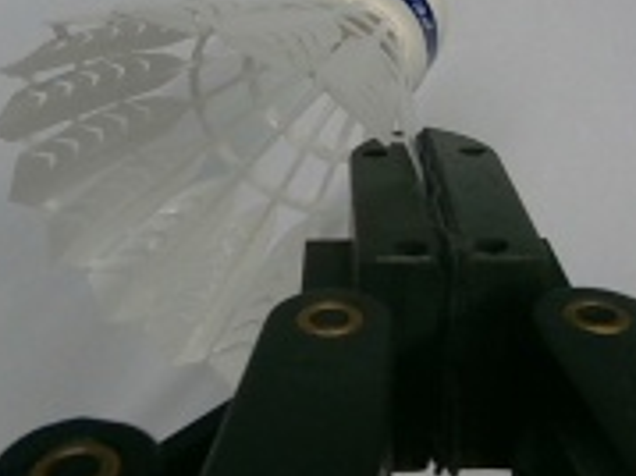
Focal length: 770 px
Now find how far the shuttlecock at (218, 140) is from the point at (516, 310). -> 7.9 centimetres
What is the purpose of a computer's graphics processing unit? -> A graphics processing unit performs many calculations in parallel, chiefly to render images.
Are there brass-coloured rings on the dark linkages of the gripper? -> Yes, the dark linkages bear brass-coloured rings.
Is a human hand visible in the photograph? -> No, a human hand is not visible in the photograph.
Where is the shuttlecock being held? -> Between the gripper's dark jaws
